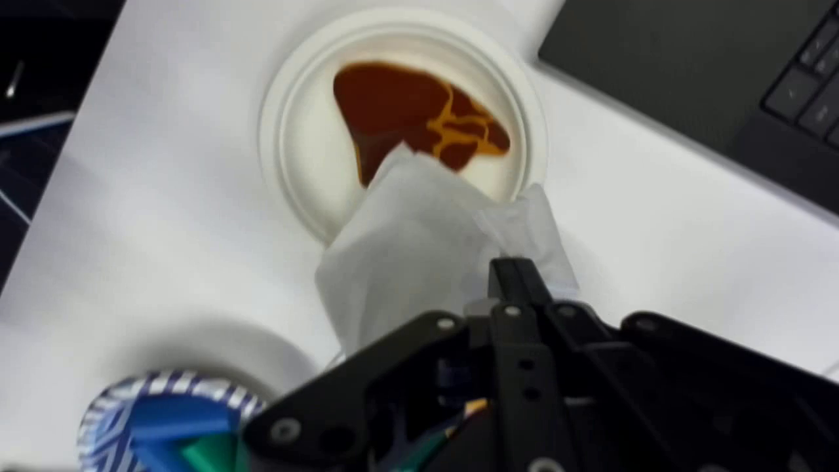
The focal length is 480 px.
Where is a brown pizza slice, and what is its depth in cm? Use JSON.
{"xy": [394, 105], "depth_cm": 25.8}
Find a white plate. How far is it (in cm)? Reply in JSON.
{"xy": [273, 141], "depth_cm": 26.6}
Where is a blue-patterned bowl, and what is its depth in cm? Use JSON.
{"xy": [96, 419], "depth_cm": 29.5}
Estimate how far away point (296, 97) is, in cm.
25.8
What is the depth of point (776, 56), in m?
0.243
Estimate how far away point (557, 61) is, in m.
0.248
